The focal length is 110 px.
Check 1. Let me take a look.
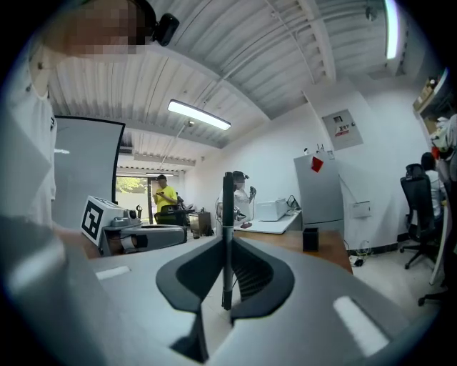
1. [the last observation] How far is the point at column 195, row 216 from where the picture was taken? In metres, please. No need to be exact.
3.4
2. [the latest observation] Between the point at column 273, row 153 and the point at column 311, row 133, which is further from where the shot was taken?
point at column 273, row 153
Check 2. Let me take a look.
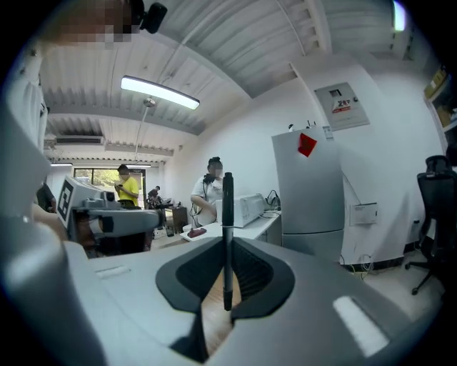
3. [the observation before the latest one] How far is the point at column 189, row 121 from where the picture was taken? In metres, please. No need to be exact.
1.8
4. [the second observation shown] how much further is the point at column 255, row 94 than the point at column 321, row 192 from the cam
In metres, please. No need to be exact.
1.0
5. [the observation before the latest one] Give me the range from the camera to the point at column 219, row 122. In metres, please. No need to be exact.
1.8
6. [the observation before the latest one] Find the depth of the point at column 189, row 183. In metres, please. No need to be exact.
4.9
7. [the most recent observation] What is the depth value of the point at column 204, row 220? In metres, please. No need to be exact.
1.3
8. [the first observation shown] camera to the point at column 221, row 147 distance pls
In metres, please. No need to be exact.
3.3
